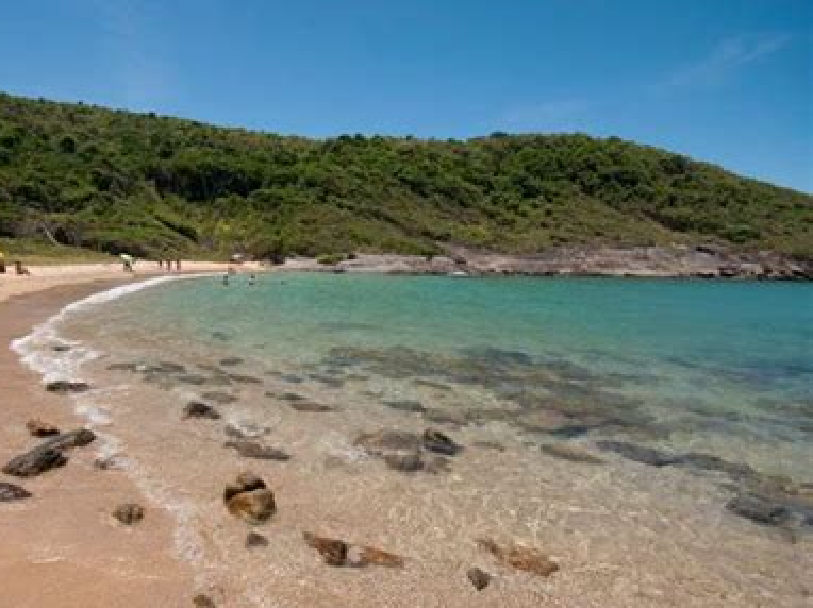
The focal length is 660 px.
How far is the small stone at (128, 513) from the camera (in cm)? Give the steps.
Edge pixels: (112, 514), (144, 513)
Real span ≈ 34.9 cm
Apparent span = √((144 - 112)² + (514 - 513)²) = 32 px
Depth = focal length · real span / apparent span = 660 · 34.9 / 32 = 719.8 cm
